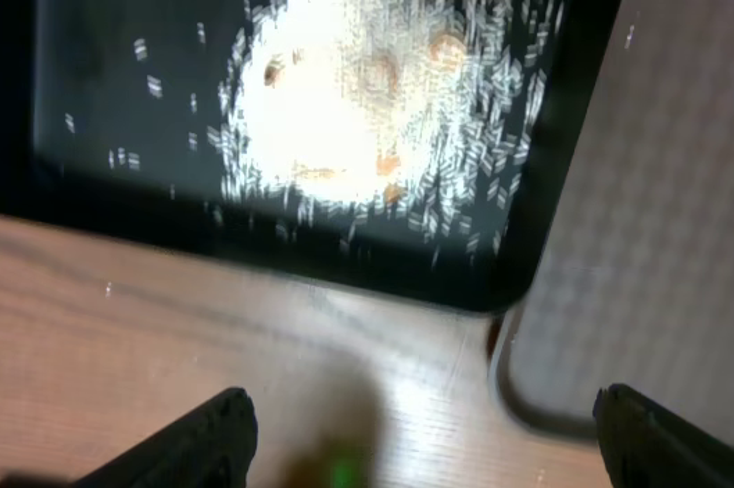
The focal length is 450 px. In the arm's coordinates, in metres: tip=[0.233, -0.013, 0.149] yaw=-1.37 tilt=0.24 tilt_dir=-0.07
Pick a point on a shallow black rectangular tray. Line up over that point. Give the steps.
Shallow black rectangular tray: pixel (25, 186)
Where the gripper would land: (402, 246)
Gap right in the picture ≈ -0.190 m
Gap up in the picture ≈ 0.031 m
Picture right, in the arm's axes = (cos(yaw), sin(yaw)) = (cos(-1.37), sin(-1.37)) = (0.199, -0.980)
Picture up, in the arm's axes = (-sin(yaw), cos(yaw)) = (0.980, 0.199)
Move = gap right × picture right + gap up × picture up = -0.190 × (0.199, -0.980) + 0.031 × (0.980, 0.199) = (-0.007, 0.192) m
New position = tip + move = (0.233, -0.013) + (-0.007, 0.192) = (0.226, 0.179) m
Distance to move = √((-0.007)² + 0.192²) = 0.192 m
Already lined up (within 0.02 m)? 0.192 ≥ 0.02, so no
